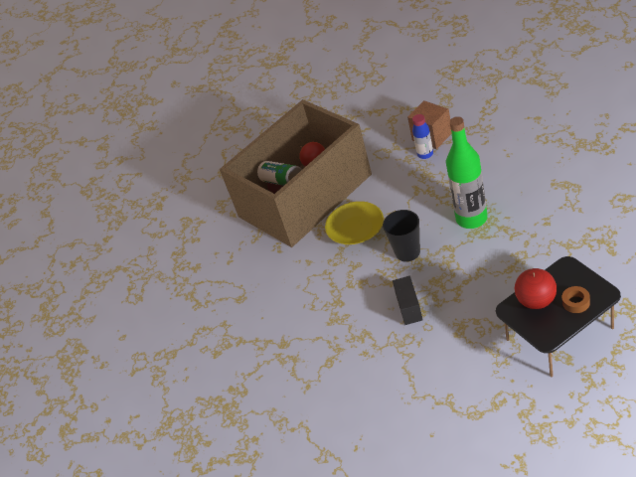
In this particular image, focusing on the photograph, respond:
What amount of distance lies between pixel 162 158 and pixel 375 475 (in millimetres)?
1212

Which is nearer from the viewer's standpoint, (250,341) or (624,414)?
(624,414)

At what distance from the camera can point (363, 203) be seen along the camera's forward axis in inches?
93.35

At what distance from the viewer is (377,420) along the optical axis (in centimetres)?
196.0

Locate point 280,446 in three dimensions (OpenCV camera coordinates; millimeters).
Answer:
(-76, 427, 1970)

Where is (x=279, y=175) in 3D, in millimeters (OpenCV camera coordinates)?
(-93, -153, 2326)

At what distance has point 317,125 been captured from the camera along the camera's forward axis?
247.8cm

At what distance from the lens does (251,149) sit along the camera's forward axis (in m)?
2.390

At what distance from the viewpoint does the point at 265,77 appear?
2.865 metres

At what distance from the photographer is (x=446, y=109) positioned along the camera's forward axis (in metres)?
2.449

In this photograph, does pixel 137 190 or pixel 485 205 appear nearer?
pixel 485 205

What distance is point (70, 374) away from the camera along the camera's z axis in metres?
2.233

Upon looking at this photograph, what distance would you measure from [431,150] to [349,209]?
0.900ft

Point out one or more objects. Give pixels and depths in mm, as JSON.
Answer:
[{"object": "box", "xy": [407, 300], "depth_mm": 2086}, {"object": "can", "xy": [277, 172], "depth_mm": 2334}]

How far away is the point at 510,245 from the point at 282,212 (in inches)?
21.08

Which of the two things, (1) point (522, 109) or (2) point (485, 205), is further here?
(1) point (522, 109)

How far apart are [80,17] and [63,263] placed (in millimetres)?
1208

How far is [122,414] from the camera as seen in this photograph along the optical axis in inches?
83.35
